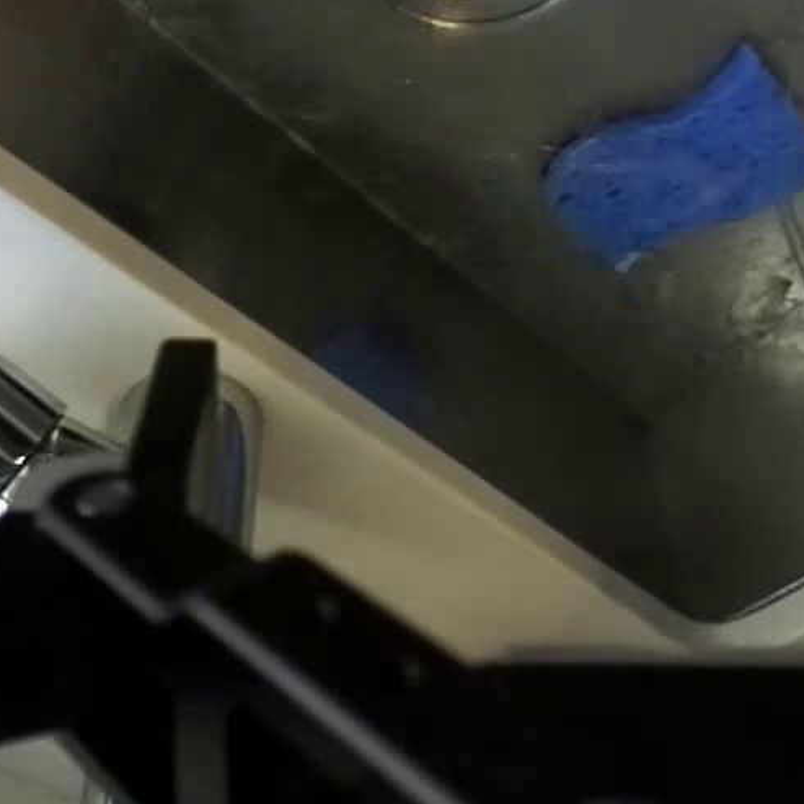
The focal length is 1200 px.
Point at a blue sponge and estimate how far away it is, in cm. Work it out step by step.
Position in the image: (667, 173)
Endpoints: (573, 231), (792, 104)
Size in pixels = √((792 − 573)² + (231 − 104)²) = 253 px
Real size ≈ 11.2 cm
Distance from the camera = focal length × real size ÷ size in pixels = 1200 × 11.2 ÷ 253 = 53.1 cm
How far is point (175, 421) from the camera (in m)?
0.133
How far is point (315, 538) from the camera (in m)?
0.481
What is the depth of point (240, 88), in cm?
54.8
